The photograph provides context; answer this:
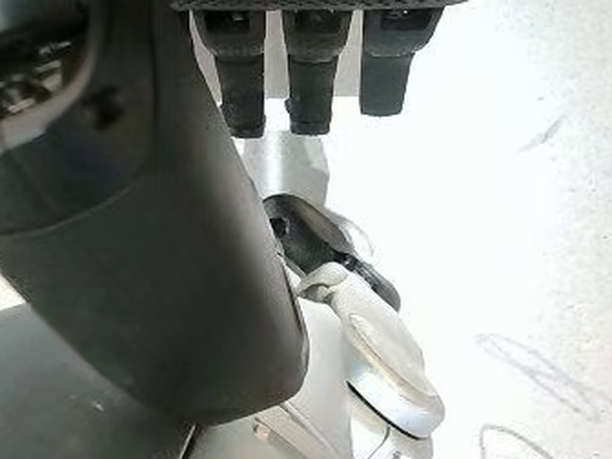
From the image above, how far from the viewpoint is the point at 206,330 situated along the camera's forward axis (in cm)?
8.7

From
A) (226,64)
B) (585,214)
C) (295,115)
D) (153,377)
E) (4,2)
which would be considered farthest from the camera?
(585,214)

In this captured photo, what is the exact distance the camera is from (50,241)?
5.9cm

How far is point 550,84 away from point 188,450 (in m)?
0.644

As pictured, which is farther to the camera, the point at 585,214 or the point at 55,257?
the point at 585,214

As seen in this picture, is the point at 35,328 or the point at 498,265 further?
the point at 498,265

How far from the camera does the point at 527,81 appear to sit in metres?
0.645

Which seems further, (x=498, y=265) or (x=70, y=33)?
(x=498, y=265)

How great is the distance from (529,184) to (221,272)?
2.076ft

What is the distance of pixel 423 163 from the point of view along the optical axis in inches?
26.00

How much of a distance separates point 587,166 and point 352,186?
0.257m

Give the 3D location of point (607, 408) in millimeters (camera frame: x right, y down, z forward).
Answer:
(339, 204, 661)

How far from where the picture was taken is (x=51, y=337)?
10.3 centimetres

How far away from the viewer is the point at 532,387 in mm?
667

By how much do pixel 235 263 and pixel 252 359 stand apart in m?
0.030

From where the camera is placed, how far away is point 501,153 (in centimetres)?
65.3

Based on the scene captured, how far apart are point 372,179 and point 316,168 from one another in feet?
0.223

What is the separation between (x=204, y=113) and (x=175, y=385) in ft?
0.171

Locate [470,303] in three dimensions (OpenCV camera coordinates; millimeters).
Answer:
(190, 87, 666)

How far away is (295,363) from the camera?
4.86 inches

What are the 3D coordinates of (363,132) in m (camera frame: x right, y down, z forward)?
(0.066, -0.114, 0.663)

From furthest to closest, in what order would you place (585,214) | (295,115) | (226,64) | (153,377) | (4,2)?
(585,214) → (295,115) → (226,64) → (153,377) → (4,2)

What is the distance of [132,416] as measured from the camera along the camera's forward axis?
98 millimetres
